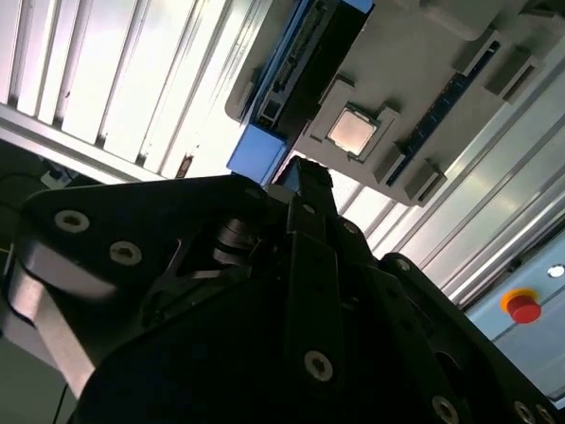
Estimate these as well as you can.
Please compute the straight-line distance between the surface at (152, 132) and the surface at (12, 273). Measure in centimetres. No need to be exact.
29
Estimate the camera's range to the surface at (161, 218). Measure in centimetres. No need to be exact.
9
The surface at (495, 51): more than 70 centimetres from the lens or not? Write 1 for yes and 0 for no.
0
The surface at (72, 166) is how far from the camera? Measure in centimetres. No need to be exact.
36
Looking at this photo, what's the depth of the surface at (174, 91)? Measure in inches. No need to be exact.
13
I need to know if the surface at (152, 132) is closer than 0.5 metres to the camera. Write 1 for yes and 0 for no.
1
